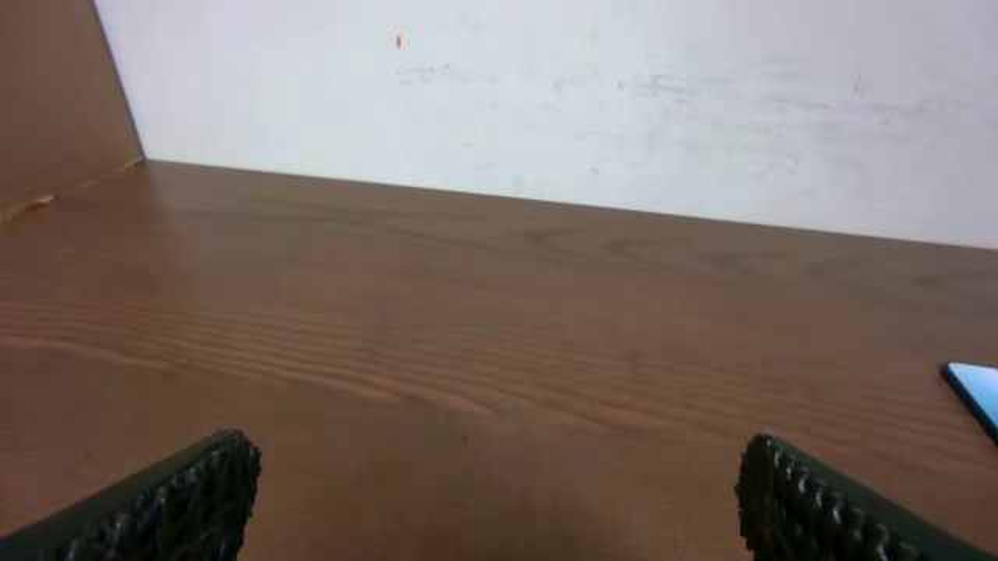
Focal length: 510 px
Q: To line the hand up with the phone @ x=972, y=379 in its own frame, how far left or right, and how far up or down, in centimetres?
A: 34.3 cm to the right, 15.4 cm down.
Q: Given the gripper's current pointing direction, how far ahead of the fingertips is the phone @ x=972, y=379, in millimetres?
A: 227 mm.
